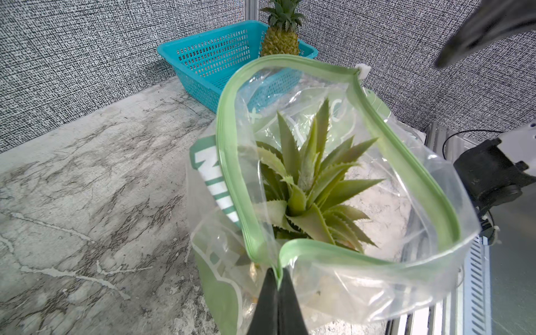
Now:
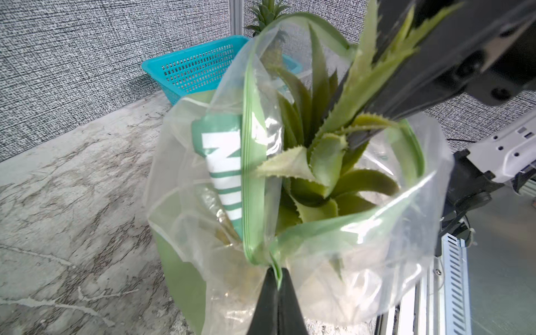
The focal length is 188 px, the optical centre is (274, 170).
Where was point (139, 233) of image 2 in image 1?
[153, 213]
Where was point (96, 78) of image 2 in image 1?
[114, 62]
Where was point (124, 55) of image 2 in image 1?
[140, 39]
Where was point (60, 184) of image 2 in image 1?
[80, 164]
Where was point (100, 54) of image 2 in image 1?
[118, 38]
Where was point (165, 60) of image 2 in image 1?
[180, 45]
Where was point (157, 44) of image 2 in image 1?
[172, 29]
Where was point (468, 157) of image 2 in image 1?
[498, 146]
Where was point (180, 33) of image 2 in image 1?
[194, 18]
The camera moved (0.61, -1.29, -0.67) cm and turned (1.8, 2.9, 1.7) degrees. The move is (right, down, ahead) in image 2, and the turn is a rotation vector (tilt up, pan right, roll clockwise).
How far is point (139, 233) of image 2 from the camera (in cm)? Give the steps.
Match in image 1: (153, 213)
Lens distortion: small
With the camera's turn undone = (153, 213) rotated by (-1.8, -2.9, -1.7) degrees = (139, 225)
Parallax in y = 225 - 233 = -8 px, too small to triangulate
Estimated depth ≈ 30.8 cm
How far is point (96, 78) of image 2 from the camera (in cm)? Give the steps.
Match in image 1: (114, 62)
Lens distortion: small, but non-square pixels can throw off triangulation
Estimated depth ≈ 44.2 cm
